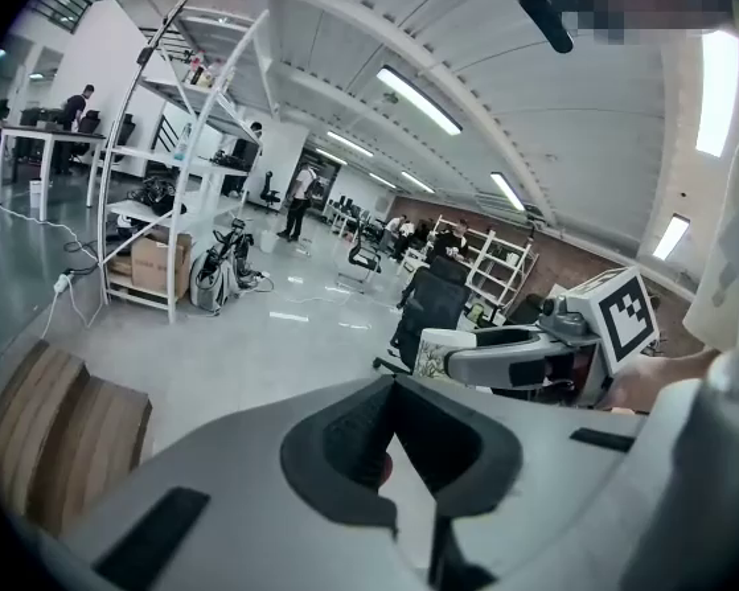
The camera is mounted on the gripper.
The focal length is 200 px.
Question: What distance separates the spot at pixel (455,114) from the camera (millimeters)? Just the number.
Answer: 2033

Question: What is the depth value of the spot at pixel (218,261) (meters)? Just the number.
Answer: 1.42

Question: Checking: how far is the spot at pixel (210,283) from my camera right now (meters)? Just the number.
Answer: 1.33

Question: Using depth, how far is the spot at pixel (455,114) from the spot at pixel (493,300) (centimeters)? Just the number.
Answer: 397

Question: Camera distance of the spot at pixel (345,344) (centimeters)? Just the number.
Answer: 186

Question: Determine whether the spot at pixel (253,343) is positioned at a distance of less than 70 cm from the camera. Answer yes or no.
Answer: no

